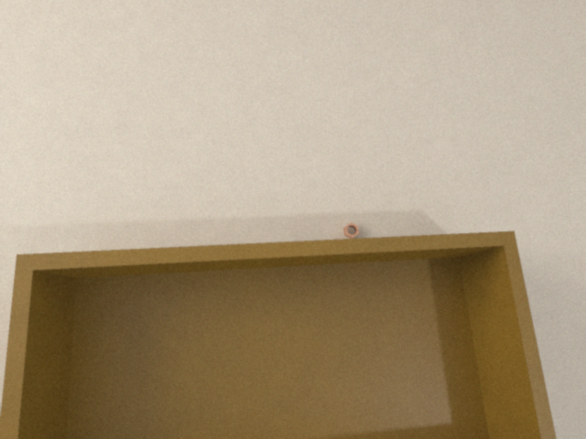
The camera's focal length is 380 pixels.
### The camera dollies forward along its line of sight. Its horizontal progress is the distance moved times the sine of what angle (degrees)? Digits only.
15

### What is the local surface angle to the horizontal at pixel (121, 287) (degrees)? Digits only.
0

